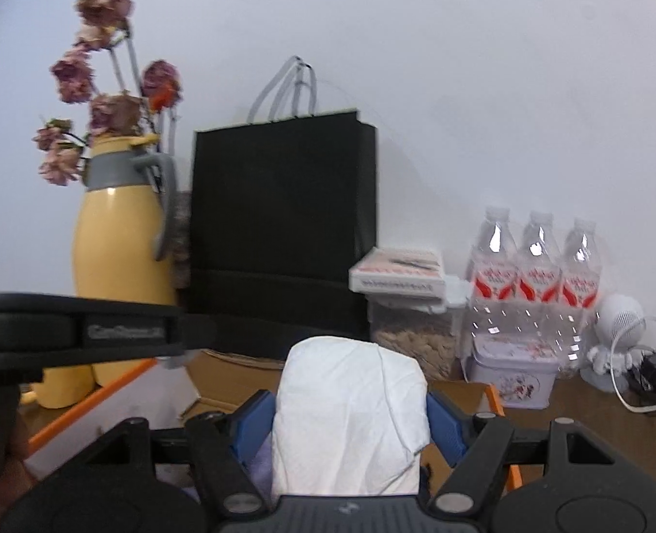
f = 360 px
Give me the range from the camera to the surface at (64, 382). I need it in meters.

0.340 meters or so.

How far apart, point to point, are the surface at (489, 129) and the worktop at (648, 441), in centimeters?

That's roughly 45.4 centimeters.

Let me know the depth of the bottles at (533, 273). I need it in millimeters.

The depth is 412 millimeters.

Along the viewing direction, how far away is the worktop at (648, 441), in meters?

0.248 meters from the camera.

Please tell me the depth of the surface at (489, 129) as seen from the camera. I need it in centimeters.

The depth is 44.6 centimeters.

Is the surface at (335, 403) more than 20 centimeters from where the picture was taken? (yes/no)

no

